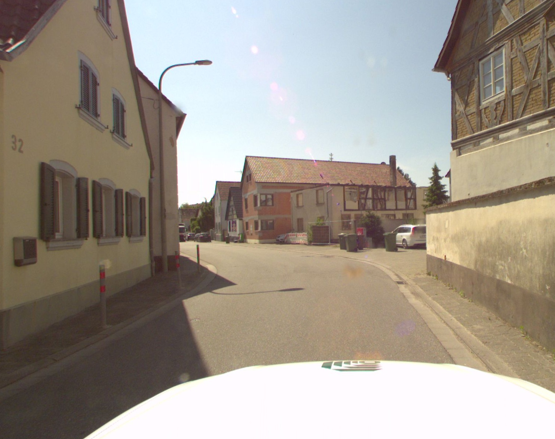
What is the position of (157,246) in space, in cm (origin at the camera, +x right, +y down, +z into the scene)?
(-425, 99, 1451)

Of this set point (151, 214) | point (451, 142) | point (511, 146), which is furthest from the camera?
point (151, 214)

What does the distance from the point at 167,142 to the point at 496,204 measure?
12.2 meters

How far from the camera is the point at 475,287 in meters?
6.02

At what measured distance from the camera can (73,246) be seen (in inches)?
303

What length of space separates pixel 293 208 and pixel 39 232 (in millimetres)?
32625

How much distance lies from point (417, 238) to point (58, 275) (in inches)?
716

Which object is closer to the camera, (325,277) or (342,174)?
(325,277)

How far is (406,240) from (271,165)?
27.1 m

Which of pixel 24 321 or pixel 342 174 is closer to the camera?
pixel 24 321

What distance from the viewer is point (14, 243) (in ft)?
19.4

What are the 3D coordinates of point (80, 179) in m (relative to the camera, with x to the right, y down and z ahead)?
(-3.77, -0.78, 8.09)

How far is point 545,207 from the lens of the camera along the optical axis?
12.0 ft

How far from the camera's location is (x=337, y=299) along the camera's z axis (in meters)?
7.33

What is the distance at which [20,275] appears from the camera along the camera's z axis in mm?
6047

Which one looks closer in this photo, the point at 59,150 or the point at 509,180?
the point at 59,150

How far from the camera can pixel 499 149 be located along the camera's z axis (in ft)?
27.5

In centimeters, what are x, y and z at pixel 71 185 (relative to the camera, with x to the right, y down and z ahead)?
(-384, -65, 791)

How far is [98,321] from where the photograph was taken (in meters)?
6.81

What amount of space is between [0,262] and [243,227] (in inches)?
1733

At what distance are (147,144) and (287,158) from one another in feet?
116

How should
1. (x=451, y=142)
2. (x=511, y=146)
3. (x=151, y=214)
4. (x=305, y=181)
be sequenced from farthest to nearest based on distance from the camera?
(x=305, y=181) → (x=151, y=214) → (x=451, y=142) → (x=511, y=146)

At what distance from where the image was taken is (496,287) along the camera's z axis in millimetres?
5058
